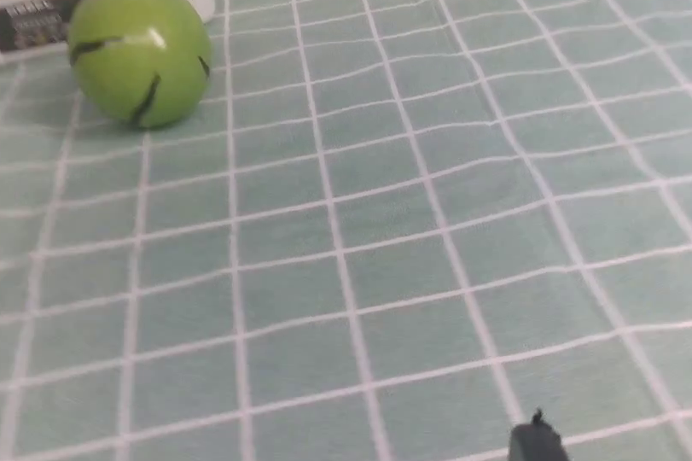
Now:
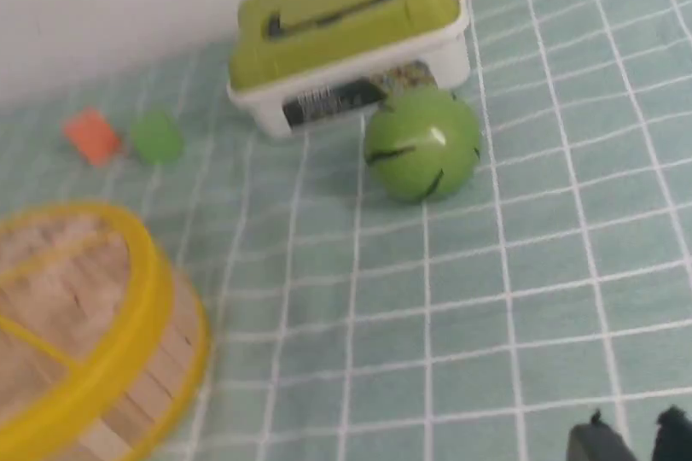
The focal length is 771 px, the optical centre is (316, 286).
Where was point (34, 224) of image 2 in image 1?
out of view
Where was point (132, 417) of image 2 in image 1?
out of view
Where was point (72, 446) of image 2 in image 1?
out of view
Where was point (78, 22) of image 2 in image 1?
out of view
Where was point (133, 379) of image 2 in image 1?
out of view
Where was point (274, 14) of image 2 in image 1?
out of view
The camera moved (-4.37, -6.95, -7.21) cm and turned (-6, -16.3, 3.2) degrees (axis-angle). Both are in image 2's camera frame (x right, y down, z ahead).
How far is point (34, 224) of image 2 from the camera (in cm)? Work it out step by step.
In image 1: out of view, so can't triangulate
Depth ~ 45.6 cm
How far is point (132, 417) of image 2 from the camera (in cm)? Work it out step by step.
In image 1: out of view, so can't triangulate
Depth ~ 38.6 cm
